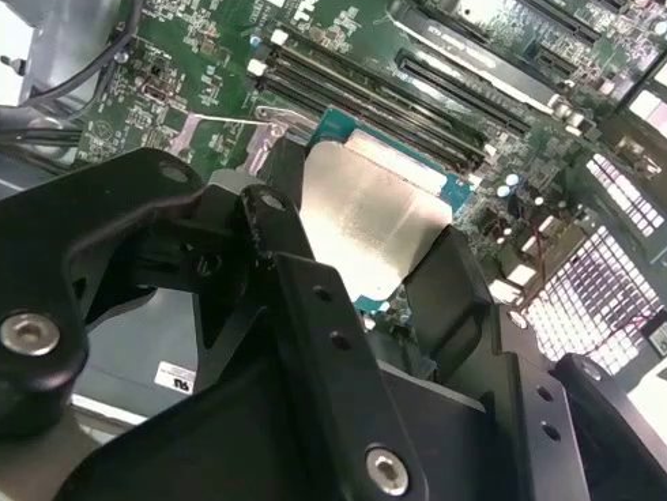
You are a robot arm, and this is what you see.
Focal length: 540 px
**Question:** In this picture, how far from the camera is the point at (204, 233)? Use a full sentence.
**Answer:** The camera sees the point at (204, 233) at a depth of 102 millimeters.

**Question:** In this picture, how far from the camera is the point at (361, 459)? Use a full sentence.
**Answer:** The camera sees the point at (361, 459) at a depth of 62 millimeters.

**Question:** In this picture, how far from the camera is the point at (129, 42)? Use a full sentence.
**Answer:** The camera sees the point at (129, 42) at a depth of 307 millimeters.

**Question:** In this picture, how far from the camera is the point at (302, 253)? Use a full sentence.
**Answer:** The camera sees the point at (302, 253) at a depth of 98 millimeters.

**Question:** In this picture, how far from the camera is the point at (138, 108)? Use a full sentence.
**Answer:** The camera sees the point at (138, 108) at a depth of 329 millimeters.

